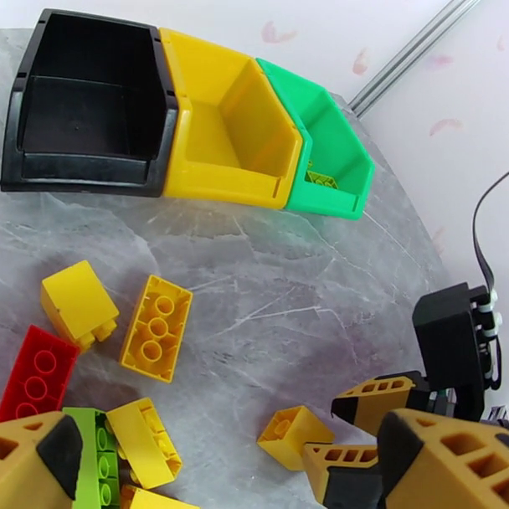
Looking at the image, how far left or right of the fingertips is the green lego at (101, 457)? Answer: Left 7.1 centimeters
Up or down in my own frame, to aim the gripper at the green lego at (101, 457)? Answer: Down
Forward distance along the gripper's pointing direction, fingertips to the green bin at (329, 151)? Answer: 37.0 centimeters
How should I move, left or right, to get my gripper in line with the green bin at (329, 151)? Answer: Right
